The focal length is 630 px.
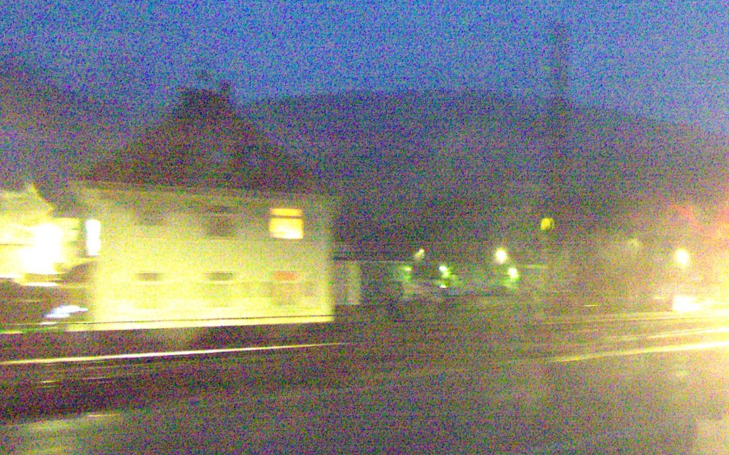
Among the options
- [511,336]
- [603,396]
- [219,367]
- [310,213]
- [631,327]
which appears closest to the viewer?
[603,396]

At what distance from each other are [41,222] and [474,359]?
57306 mm

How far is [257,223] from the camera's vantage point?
36714mm

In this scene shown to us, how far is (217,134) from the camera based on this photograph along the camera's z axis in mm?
38495

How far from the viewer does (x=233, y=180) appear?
35.9 m

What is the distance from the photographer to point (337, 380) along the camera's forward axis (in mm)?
9252

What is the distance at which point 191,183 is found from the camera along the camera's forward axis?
35.1m

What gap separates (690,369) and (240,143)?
32479 mm

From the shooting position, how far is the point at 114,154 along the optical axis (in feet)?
115

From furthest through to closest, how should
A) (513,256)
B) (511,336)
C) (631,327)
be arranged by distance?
(513,256), (631,327), (511,336)

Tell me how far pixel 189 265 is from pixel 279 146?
8.72 metres

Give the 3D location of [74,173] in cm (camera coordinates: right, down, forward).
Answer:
(-1362, -237, 3307)

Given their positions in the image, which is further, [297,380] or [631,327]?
[631,327]

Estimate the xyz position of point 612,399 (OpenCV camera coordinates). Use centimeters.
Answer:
(295, 198, 705)

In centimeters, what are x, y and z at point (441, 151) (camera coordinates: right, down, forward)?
(327, -307, 2673)

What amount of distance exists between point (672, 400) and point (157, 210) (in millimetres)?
31642

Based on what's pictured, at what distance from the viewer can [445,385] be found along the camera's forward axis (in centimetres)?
804

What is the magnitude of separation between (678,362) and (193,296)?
29.2 meters

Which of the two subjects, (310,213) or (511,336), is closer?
(511,336)

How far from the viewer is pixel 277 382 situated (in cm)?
902

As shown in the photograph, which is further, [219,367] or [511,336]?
[511,336]

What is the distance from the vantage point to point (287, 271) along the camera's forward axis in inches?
1484

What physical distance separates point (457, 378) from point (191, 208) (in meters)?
28.9
